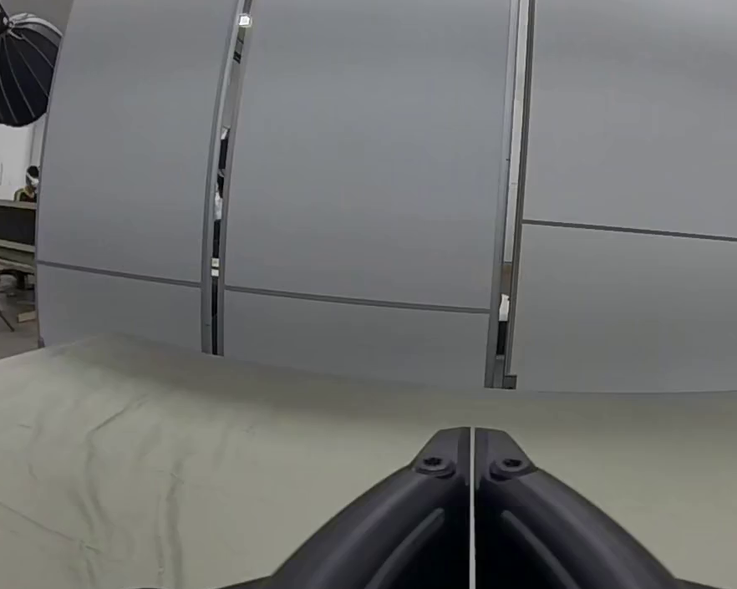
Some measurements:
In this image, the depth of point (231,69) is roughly 1.59 m.
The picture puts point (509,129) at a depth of 1.44 m.
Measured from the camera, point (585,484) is 0.68 m away.
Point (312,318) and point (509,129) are 0.92 m apart.
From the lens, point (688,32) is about 1.26 m away.
